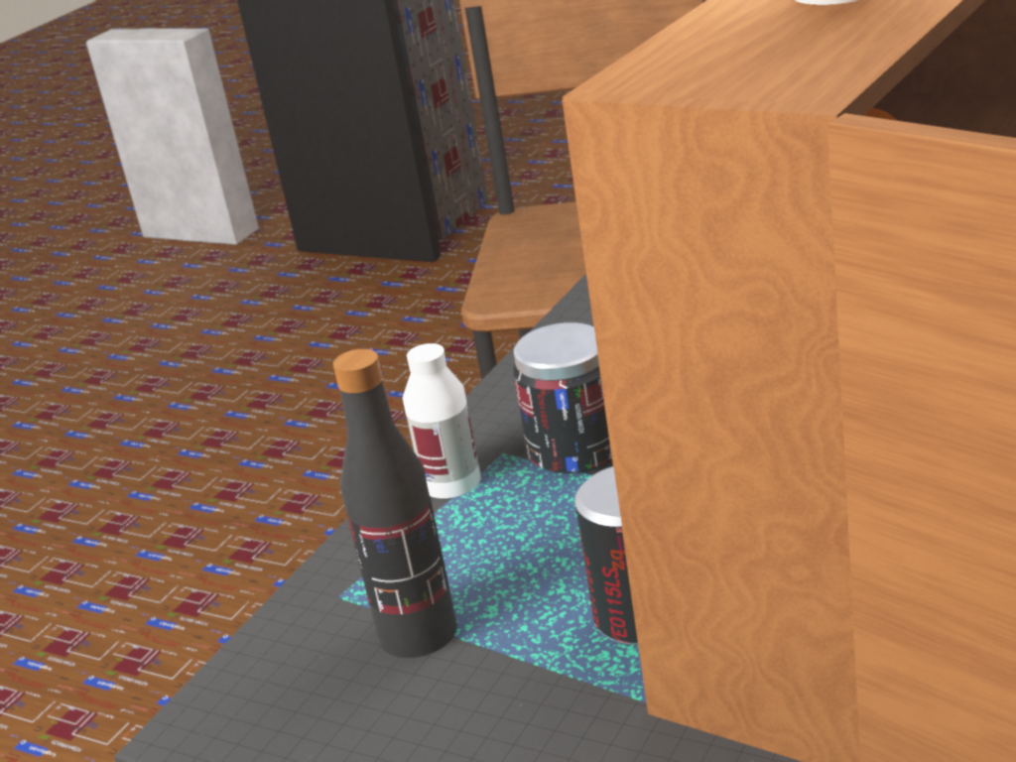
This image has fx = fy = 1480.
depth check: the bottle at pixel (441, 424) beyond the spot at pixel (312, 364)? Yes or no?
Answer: No.
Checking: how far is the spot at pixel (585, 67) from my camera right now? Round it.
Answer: 8 feet.
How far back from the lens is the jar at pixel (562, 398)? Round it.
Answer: 4 feet.
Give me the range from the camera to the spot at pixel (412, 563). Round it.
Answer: 3 feet.
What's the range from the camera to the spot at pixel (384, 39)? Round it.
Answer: 11 feet.
